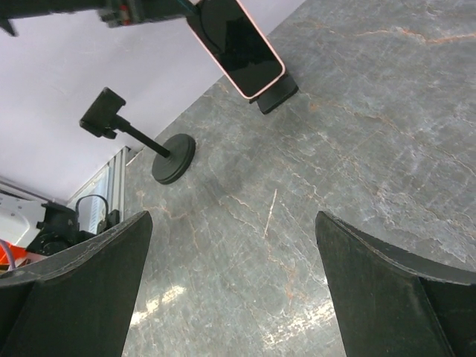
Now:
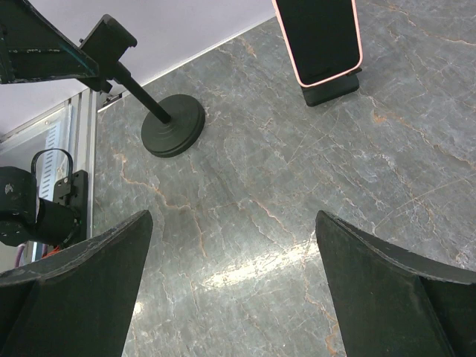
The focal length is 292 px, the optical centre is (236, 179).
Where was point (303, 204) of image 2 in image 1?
[264, 187]
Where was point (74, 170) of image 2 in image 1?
[110, 211]
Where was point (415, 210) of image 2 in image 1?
[344, 166]
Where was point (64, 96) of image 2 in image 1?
[103, 161]
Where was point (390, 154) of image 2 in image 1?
[323, 130]
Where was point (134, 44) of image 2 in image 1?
[124, 104]
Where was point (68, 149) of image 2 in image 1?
[106, 197]
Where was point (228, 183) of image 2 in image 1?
[212, 188]
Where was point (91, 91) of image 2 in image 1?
[122, 152]
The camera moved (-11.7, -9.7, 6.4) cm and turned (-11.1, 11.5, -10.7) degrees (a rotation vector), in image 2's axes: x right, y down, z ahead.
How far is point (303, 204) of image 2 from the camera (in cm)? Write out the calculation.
Same point in image 1: (264, 187)
Lens distortion: small
With the camera's turn undone = (264, 187) rotated by (11.1, -11.5, 10.7) degrees = (209, 130)
Parallax in x = 209 - 303 = -94 px
Pixels from centre = 209 - 236 = -27 px
Depth = (focal length * move right - pixels from centre * move ahead) / parallax = (292 * (-11.7) - (-27) * 6.4) / (-94) = (-3416.4 - (-172.8)) / (-94) = -3243.6 / (-94) = 34.5 cm
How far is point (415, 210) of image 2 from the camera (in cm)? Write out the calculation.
Same point in image 1: (344, 166)
Lens distortion: small
With the camera's turn undone = (344, 166) rotated by (11.1, -11.5, 10.7) degrees = (289, 125)
Parallax in x = 289 - 415 = -126 px
Pixels from centre = 289 - 236 = 53 px
Depth = (focal length * move right - pixels from centre * move ahead) / parallax = (292 * (-11.7) - 53 * 6.4) / (-126) = (-3416.4 - 339.2) / (-126) = -3755.6 / (-126) = 29.8 cm
